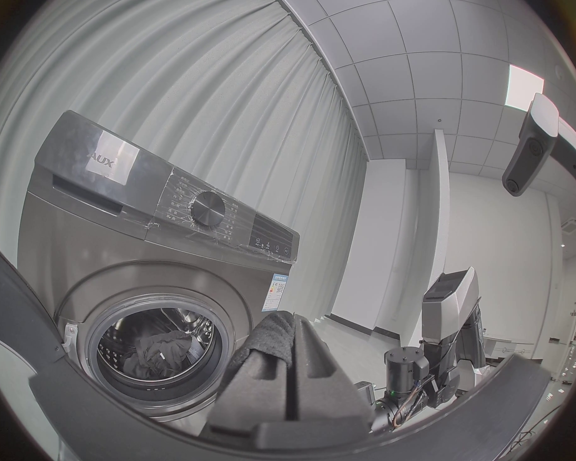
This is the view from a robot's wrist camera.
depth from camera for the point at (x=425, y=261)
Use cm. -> 173.8cm
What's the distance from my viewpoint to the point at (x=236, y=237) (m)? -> 0.320m
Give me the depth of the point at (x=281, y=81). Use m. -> 1.032m
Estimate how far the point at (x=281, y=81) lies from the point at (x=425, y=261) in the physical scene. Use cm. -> 258.5cm
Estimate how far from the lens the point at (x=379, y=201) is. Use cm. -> 244.8cm
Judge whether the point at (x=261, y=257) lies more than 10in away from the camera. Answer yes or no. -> yes
